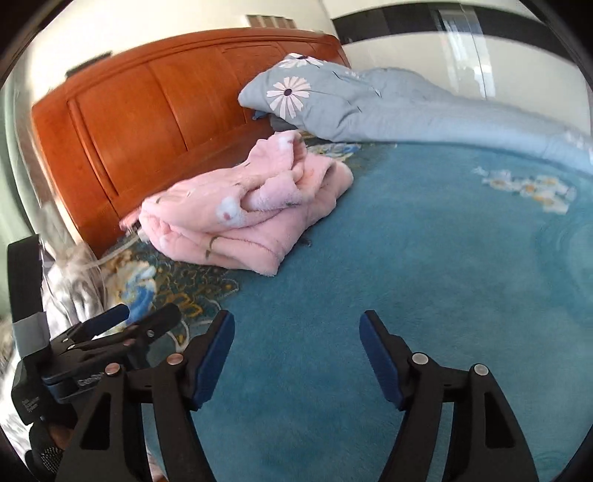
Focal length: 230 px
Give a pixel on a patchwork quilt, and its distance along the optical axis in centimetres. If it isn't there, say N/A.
N/A
Is the surface at (320, 391) at a shallower depth than the quilt at pixel (371, 108)? (yes/no)
If it isn't there, say N/A.
yes
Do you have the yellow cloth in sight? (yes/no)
no
